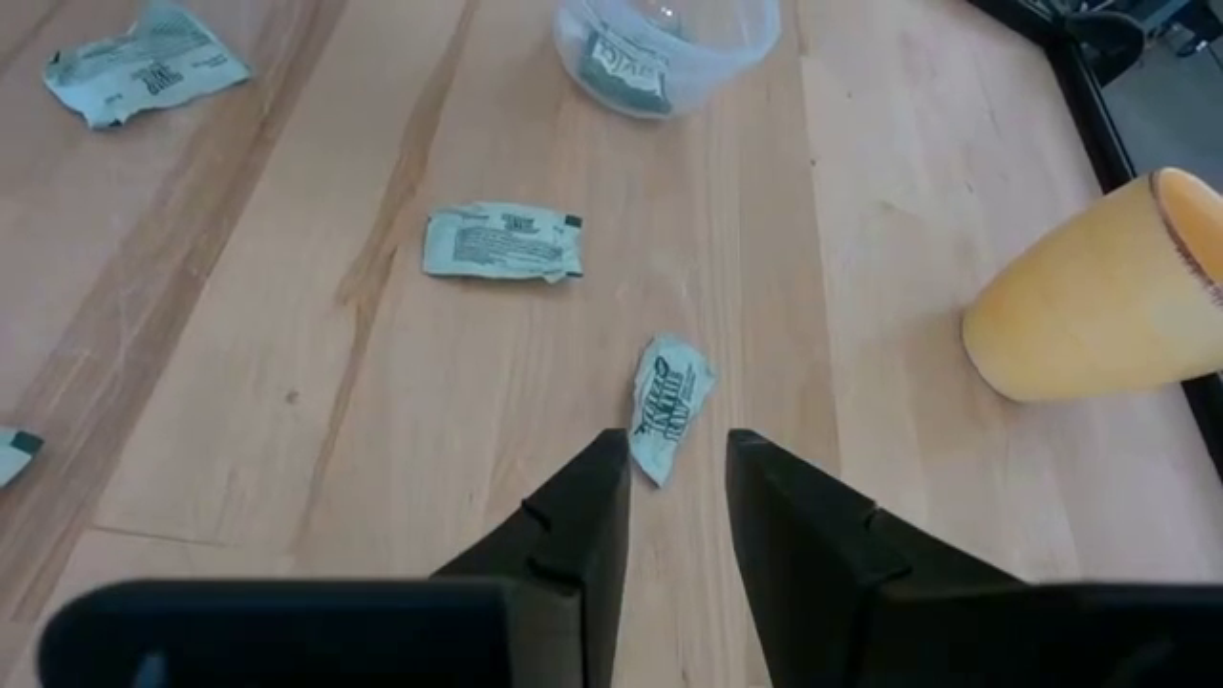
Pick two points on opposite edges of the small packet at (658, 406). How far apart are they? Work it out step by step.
Actual span ≈ 2.4 cm
Edge pixels: (634, 394), (690, 422)
Span in the image = √((690 - 634)² + (422 - 394)²) = 63 px
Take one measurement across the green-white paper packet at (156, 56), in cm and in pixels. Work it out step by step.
Actual span ≈ 5.1 cm
Edge pixels: (57, 96), (213, 34)
Span in the image = √((213 - 57)² + (96 - 34)²) = 168 px
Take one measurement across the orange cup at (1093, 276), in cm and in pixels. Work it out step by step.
Actual span ≈ 8.1 cm
Edge pixels: (1085, 212), (1108, 390)
Span in the image = √((1108 - 1085)² + (390 - 212)²) = 179 px
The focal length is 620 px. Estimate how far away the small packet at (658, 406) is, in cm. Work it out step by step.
Distance = focal length · actual span / span in the image = 620 · 2.4 / 63 = 23.6 cm
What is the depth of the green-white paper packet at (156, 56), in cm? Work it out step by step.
Distance = focal length · actual span / span in the image = 620 · 5.1 / 168 = 18.8 cm
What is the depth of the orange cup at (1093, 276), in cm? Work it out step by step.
Distance = focal length · actual span / span in the image = 620 · 8.1 / 179 = 28.1 cm
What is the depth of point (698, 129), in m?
0.308
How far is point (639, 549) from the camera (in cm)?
20.0
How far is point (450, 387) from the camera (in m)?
0.197
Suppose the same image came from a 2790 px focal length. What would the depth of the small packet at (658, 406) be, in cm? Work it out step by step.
Distance = focal length · actual span / span in the image = 2790 · 2.4 / 63 = 106.3 cm
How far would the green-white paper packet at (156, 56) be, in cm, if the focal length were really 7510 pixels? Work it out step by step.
Distance = focal length · actual span / span in the image = 7510 · 5.1 / 168 = 228.0 cm
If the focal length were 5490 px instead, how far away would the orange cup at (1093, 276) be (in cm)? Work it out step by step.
Distance = focal length · actual span / span in the image = 5490 · 8.1 / 179 = 248.4 cm
